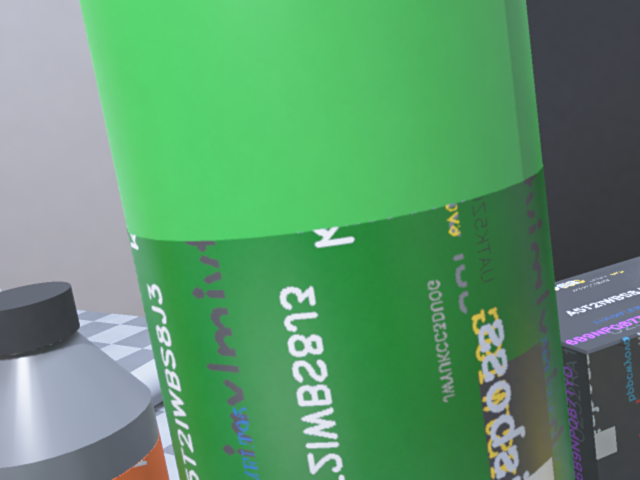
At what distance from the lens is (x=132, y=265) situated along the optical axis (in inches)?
118.54

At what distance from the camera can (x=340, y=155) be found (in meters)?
0.129

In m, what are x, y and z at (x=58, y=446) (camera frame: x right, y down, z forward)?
(-0.072, 0.057, 0.222)

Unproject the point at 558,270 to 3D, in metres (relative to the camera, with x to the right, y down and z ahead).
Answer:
(0.217, 0.028, 0.733)

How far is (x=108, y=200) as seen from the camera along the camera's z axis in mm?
2944

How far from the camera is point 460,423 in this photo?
0.141m

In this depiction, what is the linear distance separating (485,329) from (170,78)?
69 mm

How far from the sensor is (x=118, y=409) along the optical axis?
23.6 cm

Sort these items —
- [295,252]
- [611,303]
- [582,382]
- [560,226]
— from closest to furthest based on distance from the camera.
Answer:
1. [295,252]
2. [582,382]
3. [611,303]
4. [560,226]

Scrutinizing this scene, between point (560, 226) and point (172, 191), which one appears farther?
point (560, 226)

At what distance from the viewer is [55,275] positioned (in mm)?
2885

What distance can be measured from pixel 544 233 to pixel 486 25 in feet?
0.141

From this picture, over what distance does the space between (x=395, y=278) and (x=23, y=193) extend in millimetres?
2873

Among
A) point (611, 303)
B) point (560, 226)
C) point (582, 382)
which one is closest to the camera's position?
point (582, 382)

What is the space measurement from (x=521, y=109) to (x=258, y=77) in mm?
50

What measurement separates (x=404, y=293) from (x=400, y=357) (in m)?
0.011

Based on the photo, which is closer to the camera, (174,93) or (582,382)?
(174,93)

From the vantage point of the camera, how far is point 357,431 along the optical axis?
0.138 metres

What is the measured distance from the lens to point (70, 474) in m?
0.222

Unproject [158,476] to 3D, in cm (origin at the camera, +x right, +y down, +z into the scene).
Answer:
(-4.9, 7.2, 24.7)

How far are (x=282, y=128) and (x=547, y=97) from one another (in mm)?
614

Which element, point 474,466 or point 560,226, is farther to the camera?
point 560,226

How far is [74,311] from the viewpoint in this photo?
0.243m
